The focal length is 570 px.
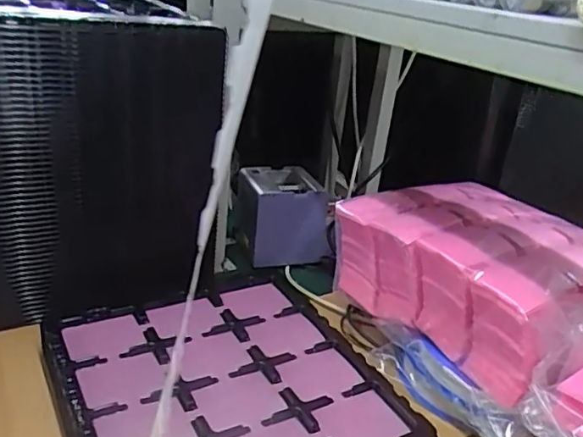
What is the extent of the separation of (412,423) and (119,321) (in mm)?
377

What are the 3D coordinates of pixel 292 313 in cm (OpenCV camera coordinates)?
(0.2, 12.9, 76.9)

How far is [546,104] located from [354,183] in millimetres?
344

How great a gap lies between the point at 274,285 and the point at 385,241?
0.624 feet

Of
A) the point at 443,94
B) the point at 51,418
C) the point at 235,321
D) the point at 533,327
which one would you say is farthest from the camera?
the point at 443,94

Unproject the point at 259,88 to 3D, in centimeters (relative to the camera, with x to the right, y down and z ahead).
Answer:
(-6.1, -24.9, 108.5)

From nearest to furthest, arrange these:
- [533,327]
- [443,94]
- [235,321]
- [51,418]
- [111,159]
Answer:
[533,327] < [51,418] < [235,321] < [443,94] < [111,159]

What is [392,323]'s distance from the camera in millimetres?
748

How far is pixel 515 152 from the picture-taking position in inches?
38.83

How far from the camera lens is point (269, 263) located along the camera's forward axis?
95.7 cm

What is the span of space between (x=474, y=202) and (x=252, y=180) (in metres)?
0.385

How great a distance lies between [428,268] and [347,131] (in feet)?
1.856

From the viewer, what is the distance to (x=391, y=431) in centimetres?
59.2

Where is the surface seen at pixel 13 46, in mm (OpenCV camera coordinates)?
(-327, -203, 662)

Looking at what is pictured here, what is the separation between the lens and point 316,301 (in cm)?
86.1

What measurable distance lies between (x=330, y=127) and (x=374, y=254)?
480 millimetres

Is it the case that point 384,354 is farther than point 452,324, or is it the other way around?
point 384,354

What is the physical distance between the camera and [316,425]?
594 mm

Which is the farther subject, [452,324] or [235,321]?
[235,321]

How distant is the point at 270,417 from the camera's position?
0.603m

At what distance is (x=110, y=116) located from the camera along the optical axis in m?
0.960

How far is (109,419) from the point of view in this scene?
592mm

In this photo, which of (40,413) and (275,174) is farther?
(275,174)
